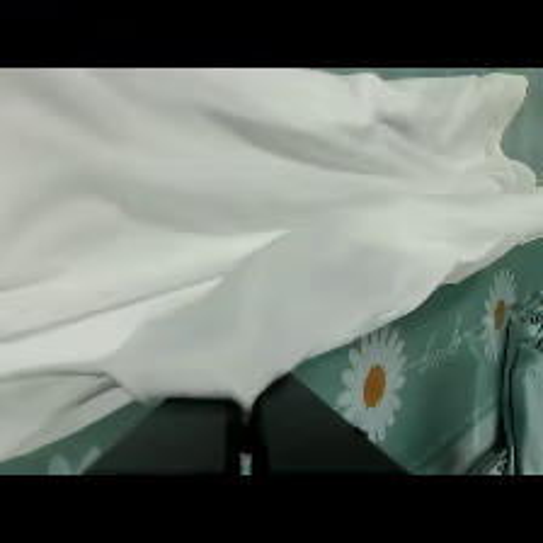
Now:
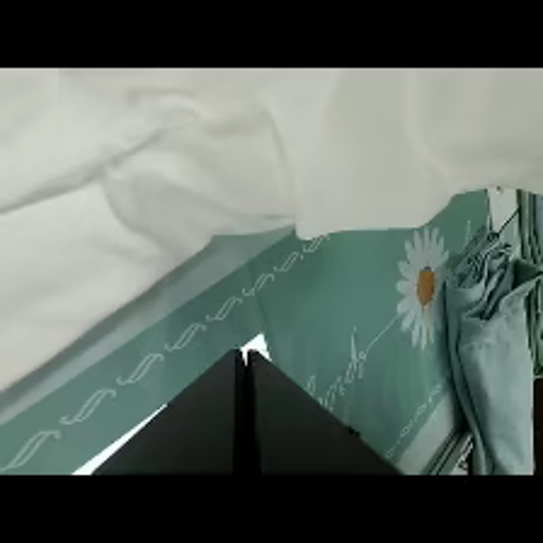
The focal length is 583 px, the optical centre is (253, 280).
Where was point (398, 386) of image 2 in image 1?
[471, 379]
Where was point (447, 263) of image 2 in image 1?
[513, 306]
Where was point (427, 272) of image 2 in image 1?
[501, 305]
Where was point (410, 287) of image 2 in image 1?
[492, 309]
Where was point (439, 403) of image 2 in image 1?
[490, 412]
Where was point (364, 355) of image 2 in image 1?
[460, 339]
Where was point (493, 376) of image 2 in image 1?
[534, 403]
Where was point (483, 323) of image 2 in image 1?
[537, 352]
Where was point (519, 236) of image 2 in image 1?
out of view
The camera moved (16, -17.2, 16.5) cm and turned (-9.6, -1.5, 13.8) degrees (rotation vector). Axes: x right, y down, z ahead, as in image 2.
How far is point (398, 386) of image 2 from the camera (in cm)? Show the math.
Match in image 1: (471, 379)
Lens distortion: small
Without the rotation = (471, 379) rotated by (9.6, 1.5, -13.8) degrees = (493, 225)
Parallax in y = 225 - 386 = -161 px
Pixels from centre = 225 - 280 = -55 px
Depth = (focal length * move down - pixels from centre * move ahead) / parallax = (583 * (-17.2) - (-55) * 16.5) / (-161) = (-10027.6 - (-907.5)) / (-161) = -9120.1 / (-161) = 56.6 cm
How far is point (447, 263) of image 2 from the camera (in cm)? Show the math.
Match in image 1: (513, 306)
Lens distortion: small
Without the rotation = (513, 306) rotated by (9.6, 1.5, -13.8) degrees = (522, 142)
Parallax in y = 142 - 263 = -121 px
Pixels from centre = 142 - 280 = -138 px
Depth = (focal length * move down - pixels from centre * move ahead) / parallax = (583 * (-17.2) - (-138) * 16.5) / (-121) = (-10027.6 - (-2277)) / (-121) = -7750.6 / (-121) = 64.1 cm
